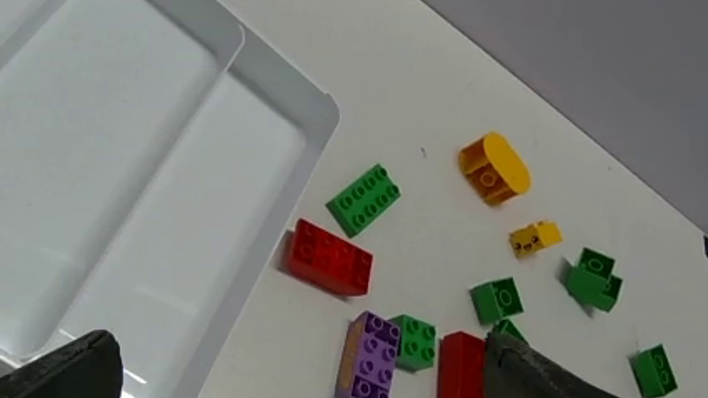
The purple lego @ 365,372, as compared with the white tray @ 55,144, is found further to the right in the image.
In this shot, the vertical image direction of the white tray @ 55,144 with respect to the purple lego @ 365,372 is up.
